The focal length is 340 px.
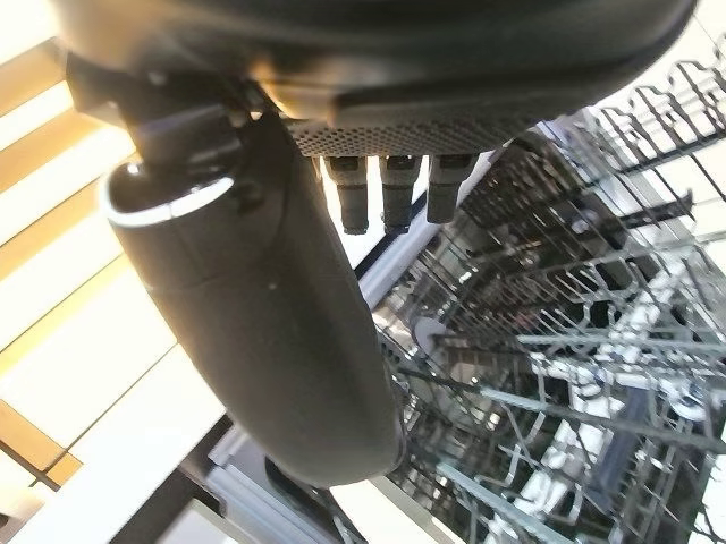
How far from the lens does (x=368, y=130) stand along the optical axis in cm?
6.9

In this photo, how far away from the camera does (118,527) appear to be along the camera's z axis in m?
0.217

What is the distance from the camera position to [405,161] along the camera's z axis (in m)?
0.141

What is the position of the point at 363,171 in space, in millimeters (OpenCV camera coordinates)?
(2, -46, 142)

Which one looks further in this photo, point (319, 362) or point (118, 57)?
point (319, 362)

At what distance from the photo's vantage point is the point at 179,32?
38 millimetres

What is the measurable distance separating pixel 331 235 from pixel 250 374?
3.0cm

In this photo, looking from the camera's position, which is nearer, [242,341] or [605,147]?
[242,341]

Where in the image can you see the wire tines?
[545,374]

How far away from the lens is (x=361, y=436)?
84mm

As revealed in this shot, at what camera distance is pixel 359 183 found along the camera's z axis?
0.147 m

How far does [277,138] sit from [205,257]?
0.066 ft

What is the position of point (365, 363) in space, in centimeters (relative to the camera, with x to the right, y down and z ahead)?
(0.1, 1.7, 7.4)

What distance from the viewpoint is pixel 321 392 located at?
71mm

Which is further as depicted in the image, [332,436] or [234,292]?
[332,436]

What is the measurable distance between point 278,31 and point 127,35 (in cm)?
1.7

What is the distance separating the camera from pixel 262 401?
70mm
